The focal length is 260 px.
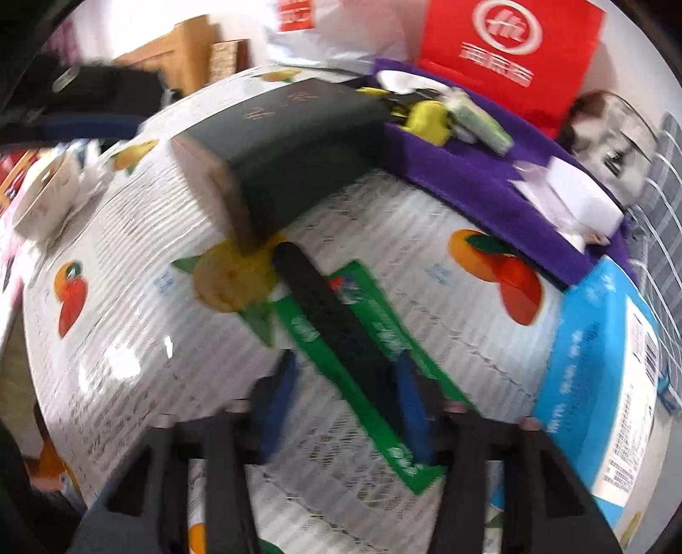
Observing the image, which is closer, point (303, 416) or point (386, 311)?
point (303, 416)

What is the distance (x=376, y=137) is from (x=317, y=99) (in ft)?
0.157

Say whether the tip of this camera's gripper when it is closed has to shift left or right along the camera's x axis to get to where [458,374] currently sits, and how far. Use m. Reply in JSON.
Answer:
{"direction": "right", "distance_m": 0.059}

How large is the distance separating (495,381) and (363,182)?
161 mm

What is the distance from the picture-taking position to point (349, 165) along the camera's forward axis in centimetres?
15.8

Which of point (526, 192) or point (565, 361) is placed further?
point (526, 192)

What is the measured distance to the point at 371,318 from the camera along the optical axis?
138 millimetres

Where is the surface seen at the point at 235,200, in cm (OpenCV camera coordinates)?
(-5.1, -4.1, 10.7)

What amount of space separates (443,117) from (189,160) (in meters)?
0.194

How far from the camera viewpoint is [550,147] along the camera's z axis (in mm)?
217

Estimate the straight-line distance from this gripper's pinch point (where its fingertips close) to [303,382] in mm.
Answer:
25

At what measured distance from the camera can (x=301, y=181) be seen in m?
0.135

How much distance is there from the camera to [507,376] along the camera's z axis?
0.127 meters

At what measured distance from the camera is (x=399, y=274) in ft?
0.496

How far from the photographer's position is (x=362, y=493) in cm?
9.7

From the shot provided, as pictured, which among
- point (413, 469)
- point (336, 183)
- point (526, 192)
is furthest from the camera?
point (526, 192)

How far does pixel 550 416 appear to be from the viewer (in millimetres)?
95

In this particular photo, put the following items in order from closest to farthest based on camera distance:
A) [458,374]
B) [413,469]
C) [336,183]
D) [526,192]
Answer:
1. [413,469]
2. [458,374]
3. [336,183]
4. [526,192]

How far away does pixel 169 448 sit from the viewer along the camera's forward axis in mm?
51

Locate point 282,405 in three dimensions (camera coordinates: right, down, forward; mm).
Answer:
(-23, 41, 84)

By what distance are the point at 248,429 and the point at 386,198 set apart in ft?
0.539

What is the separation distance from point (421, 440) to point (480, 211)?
151 millimetres

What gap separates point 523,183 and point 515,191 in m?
0.020

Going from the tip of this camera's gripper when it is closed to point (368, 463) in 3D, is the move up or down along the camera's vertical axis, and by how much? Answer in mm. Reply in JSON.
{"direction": "down", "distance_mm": 45}

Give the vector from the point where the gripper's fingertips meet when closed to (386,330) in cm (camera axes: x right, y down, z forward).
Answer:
(2.0, -1.5, 0.6)

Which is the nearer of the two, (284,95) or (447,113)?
(284,95)

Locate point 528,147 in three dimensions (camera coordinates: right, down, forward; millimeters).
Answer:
(226, -178, 233)
